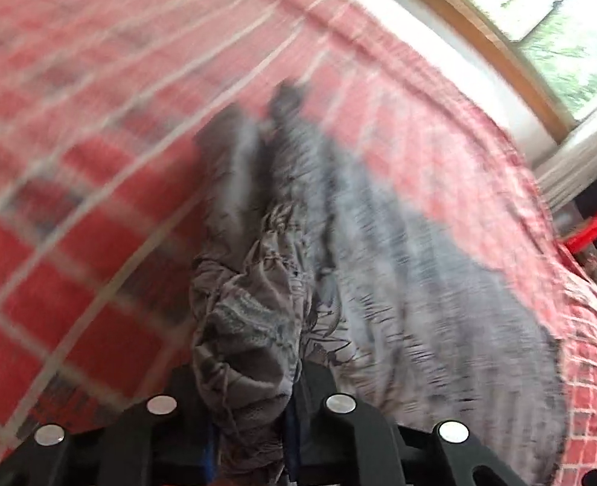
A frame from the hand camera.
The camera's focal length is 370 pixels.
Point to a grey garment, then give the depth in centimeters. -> (x=400, y=250), 23.9 cm
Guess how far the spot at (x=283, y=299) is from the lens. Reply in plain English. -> Its depth is about 8.9 cm.
